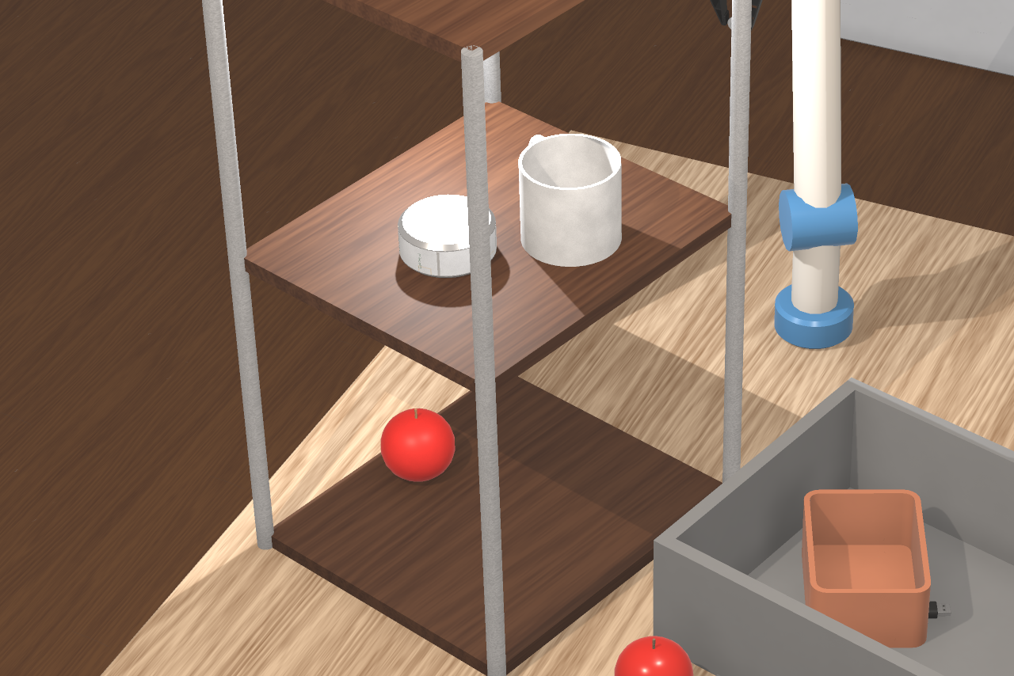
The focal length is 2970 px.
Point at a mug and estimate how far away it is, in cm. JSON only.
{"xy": [570, 199], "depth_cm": 252.8}
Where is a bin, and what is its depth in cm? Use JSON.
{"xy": [868, 563], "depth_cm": 274.1}
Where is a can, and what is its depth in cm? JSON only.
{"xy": [439, 236], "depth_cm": 255.0}
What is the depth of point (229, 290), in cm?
422.4
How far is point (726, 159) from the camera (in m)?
4.460
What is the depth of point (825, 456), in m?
2.770
